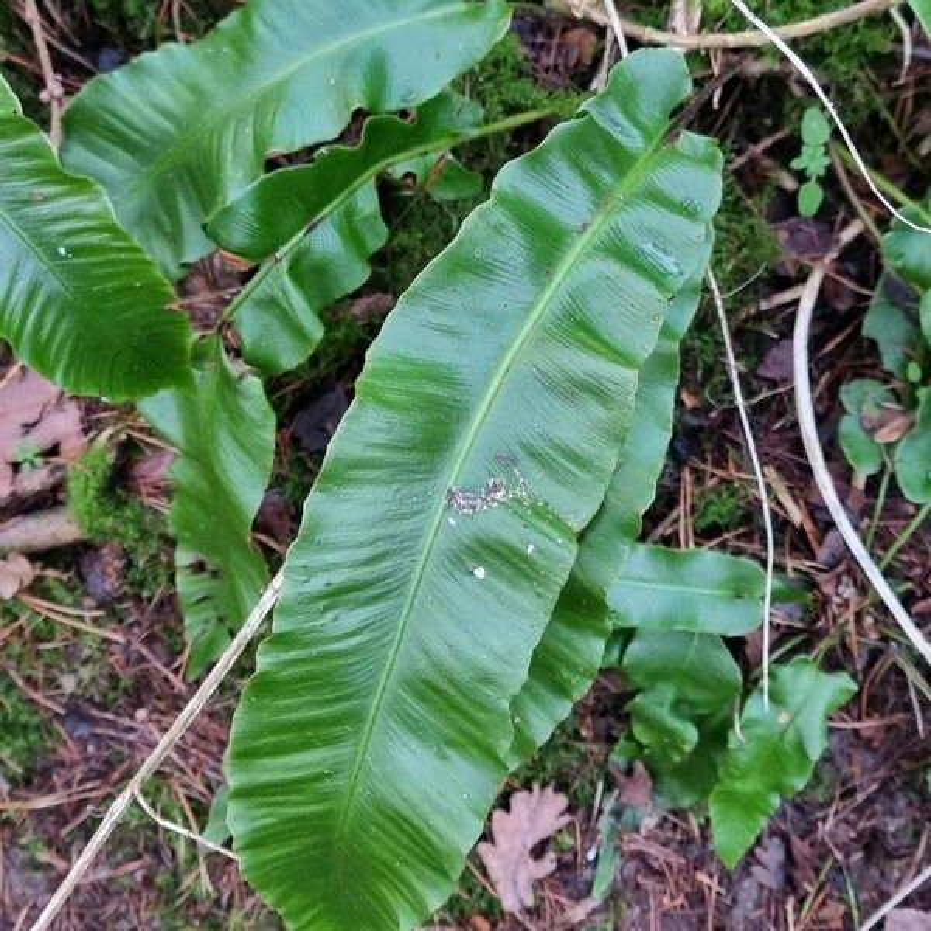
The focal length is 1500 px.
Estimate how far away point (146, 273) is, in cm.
50.9
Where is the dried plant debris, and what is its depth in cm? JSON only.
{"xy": [520, 844], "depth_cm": 61.7}
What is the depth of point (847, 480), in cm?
62.2
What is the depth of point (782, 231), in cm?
61.9
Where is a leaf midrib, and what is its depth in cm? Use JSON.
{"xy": [464, 450], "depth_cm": 50.5}
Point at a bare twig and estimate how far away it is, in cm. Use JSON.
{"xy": [756, 470], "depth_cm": 60.5}
